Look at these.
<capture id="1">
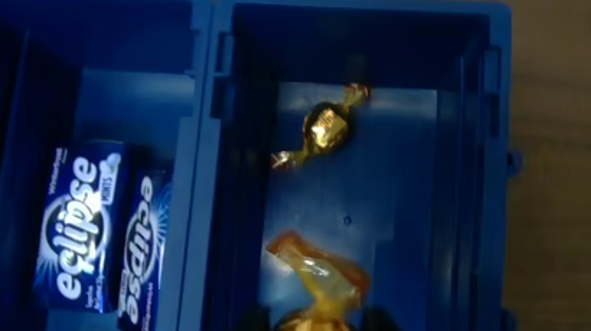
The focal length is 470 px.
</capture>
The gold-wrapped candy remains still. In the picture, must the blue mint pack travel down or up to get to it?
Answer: up
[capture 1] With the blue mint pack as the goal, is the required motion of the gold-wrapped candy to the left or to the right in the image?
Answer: left
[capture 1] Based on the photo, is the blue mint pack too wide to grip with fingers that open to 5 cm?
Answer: nope
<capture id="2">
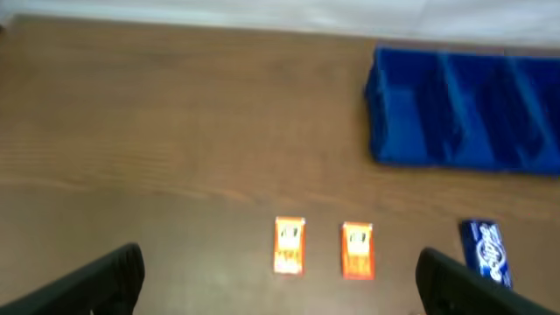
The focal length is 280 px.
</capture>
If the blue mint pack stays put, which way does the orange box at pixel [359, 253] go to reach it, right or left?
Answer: right
